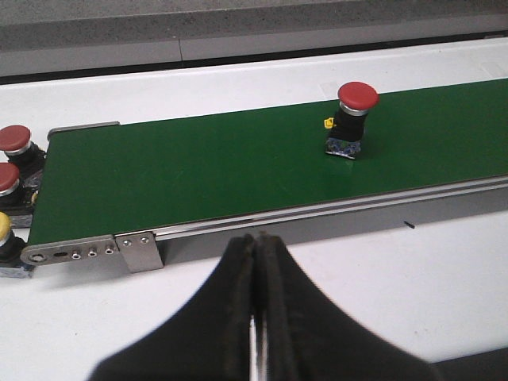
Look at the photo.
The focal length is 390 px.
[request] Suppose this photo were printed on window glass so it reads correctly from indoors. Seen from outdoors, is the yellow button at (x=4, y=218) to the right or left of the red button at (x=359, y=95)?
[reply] Right
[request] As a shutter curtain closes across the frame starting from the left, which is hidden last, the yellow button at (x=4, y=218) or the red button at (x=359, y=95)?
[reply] The red button
